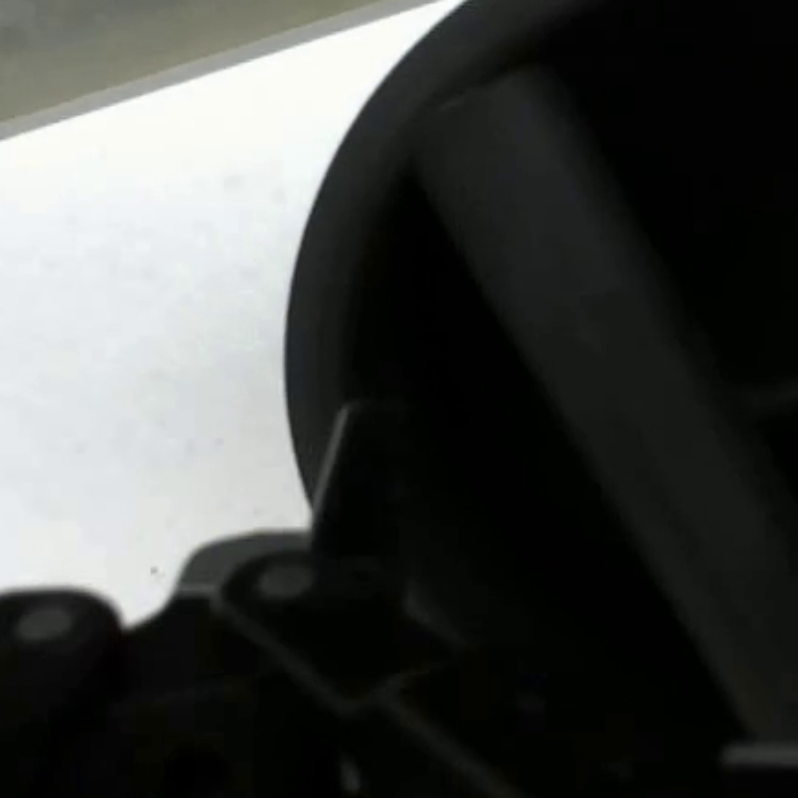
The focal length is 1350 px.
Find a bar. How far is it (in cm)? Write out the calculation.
Location: (653, 406)
Opposite edges: (592, 475), (726, 398)
Size in the image = sqrt((726 - 592)^2 + (475 - 398)^2) = 155 px
Physical size: about 2.4 cm
Depth = focal length * physical size / size in the image = 1350 * 2.4 / 155 = 20.9 cm
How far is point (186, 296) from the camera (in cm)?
36.1
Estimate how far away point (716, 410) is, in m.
0.21
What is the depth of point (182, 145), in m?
0.35
